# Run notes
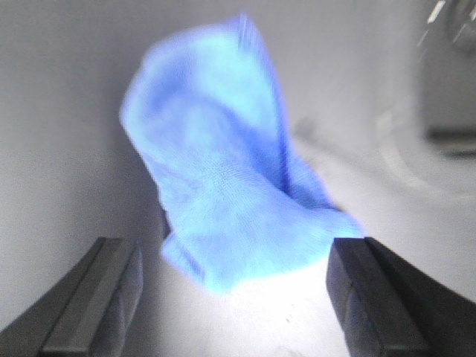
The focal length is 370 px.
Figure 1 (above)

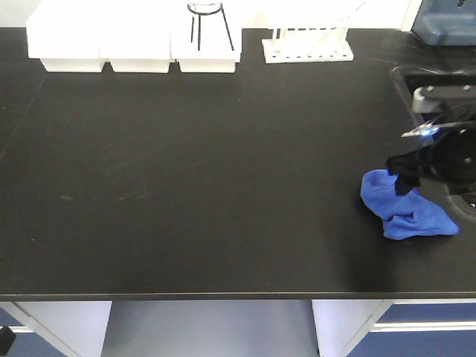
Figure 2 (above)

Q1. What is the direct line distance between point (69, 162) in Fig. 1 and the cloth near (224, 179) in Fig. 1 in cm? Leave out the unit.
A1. 9.7

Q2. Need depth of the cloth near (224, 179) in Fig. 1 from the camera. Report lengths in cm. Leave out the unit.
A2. 22.2

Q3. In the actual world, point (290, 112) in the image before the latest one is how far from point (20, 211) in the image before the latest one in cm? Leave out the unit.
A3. 18.0

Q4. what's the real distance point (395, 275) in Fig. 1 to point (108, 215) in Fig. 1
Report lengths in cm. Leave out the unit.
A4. 18.6

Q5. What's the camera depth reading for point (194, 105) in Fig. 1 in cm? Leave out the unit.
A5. 22.2

